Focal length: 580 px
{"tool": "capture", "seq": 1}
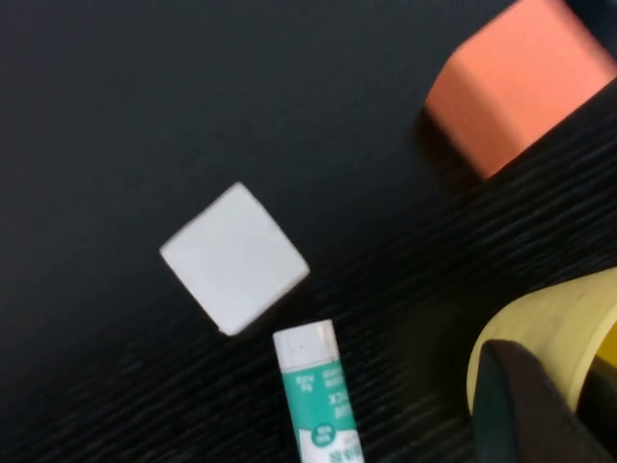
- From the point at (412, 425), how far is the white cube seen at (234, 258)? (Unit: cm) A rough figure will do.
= 9
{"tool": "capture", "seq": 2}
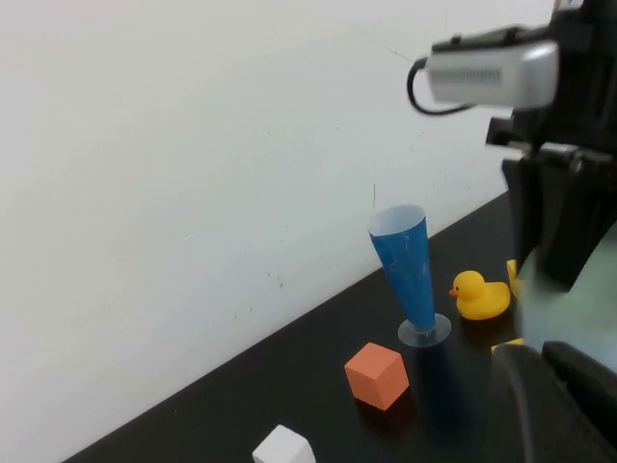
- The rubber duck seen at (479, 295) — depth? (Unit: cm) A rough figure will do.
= 58
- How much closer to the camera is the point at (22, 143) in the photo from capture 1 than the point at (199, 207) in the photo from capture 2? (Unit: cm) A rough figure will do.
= 36
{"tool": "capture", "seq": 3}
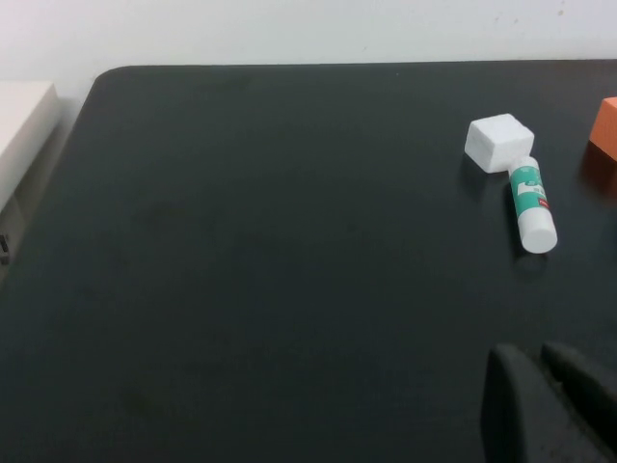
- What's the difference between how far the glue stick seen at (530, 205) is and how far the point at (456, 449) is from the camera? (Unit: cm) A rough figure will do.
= 12
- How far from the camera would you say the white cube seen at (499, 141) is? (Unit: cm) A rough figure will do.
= 43
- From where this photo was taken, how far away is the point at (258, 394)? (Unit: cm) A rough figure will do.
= 28
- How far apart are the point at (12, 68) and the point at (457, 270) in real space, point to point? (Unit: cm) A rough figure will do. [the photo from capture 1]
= 20
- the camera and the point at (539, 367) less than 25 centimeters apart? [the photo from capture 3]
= yes
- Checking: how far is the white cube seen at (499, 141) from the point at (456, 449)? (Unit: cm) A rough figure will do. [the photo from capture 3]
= 24
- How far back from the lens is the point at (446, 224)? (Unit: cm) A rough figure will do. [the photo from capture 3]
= 39
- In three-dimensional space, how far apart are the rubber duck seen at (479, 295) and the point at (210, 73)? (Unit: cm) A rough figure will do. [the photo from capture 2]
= 34
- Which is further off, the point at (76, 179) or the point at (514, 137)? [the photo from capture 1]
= point at (76, 179)
